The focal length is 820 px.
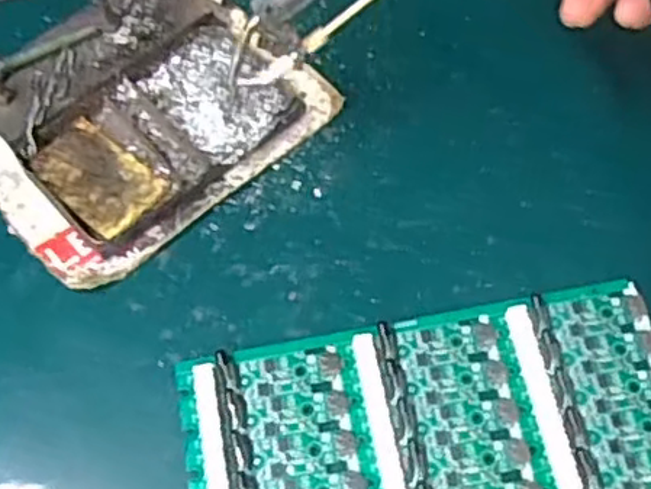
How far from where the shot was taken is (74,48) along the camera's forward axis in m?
0.370

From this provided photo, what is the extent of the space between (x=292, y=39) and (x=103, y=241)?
11.2cm

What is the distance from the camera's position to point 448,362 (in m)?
0.323

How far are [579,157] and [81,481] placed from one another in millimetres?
249

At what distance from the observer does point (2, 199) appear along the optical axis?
36.1cm

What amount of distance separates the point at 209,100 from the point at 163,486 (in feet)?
0.552

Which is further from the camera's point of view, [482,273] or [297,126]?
[297,126]

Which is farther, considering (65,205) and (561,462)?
(65,205)

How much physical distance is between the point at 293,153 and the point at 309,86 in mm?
34

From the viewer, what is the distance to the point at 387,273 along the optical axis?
0.345m

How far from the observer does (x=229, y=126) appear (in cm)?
36.1

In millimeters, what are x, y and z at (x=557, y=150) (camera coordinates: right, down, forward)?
(104, -42, 369)

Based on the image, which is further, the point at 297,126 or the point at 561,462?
the point at 297,126

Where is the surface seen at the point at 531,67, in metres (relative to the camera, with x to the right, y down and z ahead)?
(0.096, -0.083, 0.387)

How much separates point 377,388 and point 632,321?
107 mm

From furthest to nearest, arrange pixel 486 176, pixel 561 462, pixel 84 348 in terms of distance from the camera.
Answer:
pixel 486 176 → pixel 84 348 → pixel 561 462

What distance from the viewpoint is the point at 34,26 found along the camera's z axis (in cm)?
40.9

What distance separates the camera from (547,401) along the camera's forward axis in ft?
1.015

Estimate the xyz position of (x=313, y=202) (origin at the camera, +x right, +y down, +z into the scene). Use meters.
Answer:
(-0.005, -0.018, 0.361)

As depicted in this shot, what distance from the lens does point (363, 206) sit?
359 millimetres

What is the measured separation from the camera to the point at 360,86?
1.279 feet

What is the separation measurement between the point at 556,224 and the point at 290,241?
11.5cm

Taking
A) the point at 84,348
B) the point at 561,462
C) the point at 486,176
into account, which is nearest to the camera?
the point at 561,462
